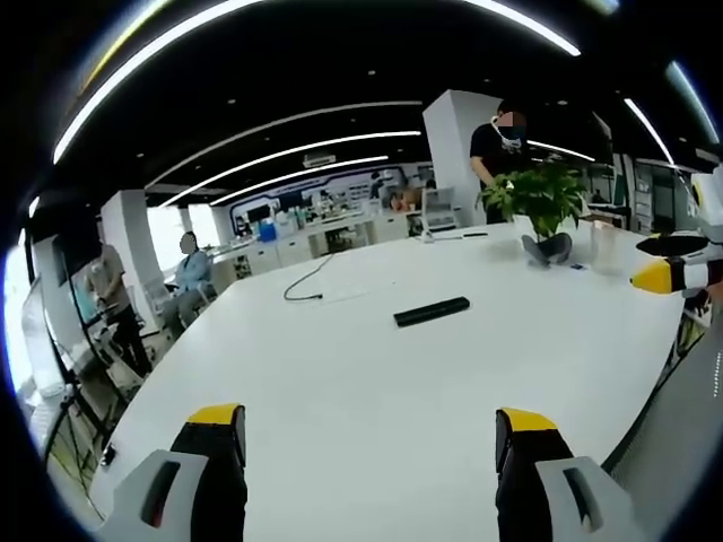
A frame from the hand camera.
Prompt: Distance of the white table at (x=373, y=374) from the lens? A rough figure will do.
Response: about 1 foot

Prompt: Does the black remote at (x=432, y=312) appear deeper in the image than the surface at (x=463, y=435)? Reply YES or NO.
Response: YES

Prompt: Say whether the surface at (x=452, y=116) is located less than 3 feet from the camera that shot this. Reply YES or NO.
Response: NO

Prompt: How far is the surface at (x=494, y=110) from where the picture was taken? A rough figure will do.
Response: about 8 feet

